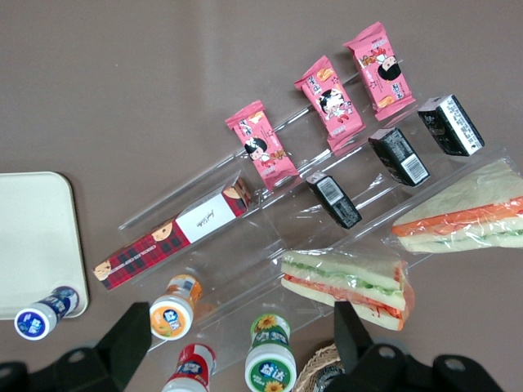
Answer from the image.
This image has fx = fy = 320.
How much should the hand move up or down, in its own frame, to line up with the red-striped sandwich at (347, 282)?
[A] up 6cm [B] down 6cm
[B]
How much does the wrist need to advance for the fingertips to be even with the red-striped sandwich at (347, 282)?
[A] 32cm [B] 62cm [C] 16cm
[C]
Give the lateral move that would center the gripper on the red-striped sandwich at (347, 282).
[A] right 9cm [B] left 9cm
[A]
